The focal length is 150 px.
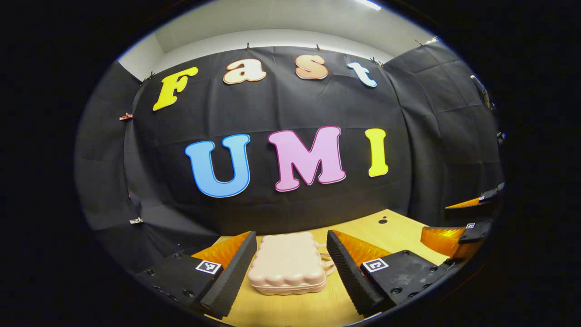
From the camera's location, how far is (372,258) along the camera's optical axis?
7.1cm

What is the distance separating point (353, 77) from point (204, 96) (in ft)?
2.88

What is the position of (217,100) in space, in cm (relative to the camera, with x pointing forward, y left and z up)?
(60.0, 36.2, 38.6)

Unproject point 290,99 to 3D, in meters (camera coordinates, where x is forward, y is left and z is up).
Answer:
(0.647, -0.006, 0.382)

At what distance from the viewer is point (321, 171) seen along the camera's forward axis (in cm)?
69.4

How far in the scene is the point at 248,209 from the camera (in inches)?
27.32

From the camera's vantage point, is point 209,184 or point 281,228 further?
point 281,228

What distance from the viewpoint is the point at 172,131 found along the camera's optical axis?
584mm

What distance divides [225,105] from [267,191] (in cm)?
53.2

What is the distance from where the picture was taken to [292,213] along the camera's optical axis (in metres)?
0.72

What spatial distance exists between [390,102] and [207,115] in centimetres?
110.6

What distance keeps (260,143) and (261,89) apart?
0.32 m

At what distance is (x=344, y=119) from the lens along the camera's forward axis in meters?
0.69

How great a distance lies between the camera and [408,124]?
709mm

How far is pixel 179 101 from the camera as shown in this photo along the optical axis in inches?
22.56

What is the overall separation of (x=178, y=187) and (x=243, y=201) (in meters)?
0.39

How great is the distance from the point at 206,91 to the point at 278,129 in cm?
47.8

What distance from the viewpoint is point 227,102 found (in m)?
0.61

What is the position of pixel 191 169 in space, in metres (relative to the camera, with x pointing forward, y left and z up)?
(0.621, 0.495, -0.011)
